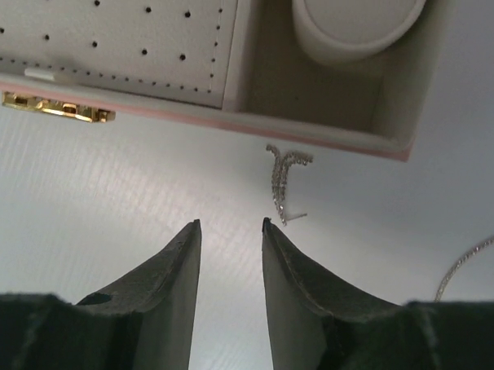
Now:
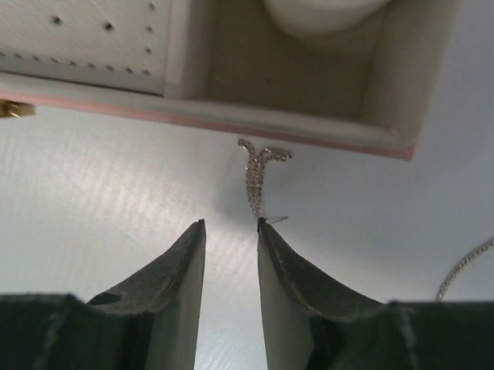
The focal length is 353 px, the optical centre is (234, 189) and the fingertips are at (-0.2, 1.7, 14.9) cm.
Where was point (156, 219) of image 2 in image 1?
[192, 212]
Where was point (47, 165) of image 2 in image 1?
[101, 162]
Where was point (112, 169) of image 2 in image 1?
[158, 167]
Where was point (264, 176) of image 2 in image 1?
[287, 177]
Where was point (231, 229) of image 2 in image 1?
[256, 223]
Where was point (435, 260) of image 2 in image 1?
[437, 256]
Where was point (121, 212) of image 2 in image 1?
[162, 205]
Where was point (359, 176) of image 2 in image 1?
[370, 179]
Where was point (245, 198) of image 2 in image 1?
[270, 196]
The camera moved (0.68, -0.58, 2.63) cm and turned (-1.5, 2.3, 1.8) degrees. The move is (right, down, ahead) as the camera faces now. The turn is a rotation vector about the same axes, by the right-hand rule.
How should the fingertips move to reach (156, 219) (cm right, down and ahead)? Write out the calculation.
In image 1: (192, 212)
Lens distortion: small
Without the rotation = (192, 212) rotated by (1.5, -2.3, -1.8) degrees = (178, 204)
Disparity in x = 178 - 156 = 22 px
Pixels from centre = 178 - 234 = -56 px
Depth = (focal length × move right - pixels from centre × move ahead) / disparity = (353 × 0.68 - (-56) × 2.63) / 22 = (240.04 - (-147.28)) / 22 = 387.32 / 22 = 17.6 cm
Right of the camera = (x - centre x) × depth / focal length = (156 - 234) × 17.6 / 353 = -3.9 cm
Down from the camera = (y - centre y) × depth / focal length = (219 - 189) × 17.6 / 353 = 1.5 cm
Offset = (right, down, depth) - fingertips = (-3.9, 1.5, 17.6) - (-0.2, 1.7, 14.9) = (-3.7, -0.2, 2.7) cm
Between the fingers? no
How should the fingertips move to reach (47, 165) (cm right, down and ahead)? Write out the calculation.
In image 1: (101, 162)
Lens distortion: small
Without the rotation = (101, 162) rotated by (1.5, -2.3, -1.8) degrees = (83, 157)
Disparity in x = 83 - 47 = 36 px
Pixels from centre = 83 - 234 = -151 px
Depth = (focal length × move right - pixels from centre × move ahead) / disparity = (353 × 0.68 - (-151) × 2.63) / 36 = (240.04 - (-397.13)) / 36 = 637.17 / 36 = 17.7 cm
Right of the camera = (x - centre x) × depth / focal length = (47 - 234) × 17.7 / 353 = -9.4 cm
Down from the camera = (y - centre y) × depth / focal length = (165 - 189) × 17.7 / 353 = -1.2 cm
Offset = (right, down, depth) - fingertips = (-9.4, -1.2, 17.7) - (-0.2, 1.7, 14.9) = (-9.2, -2.9, 2.8) cm
Between the fingers? no
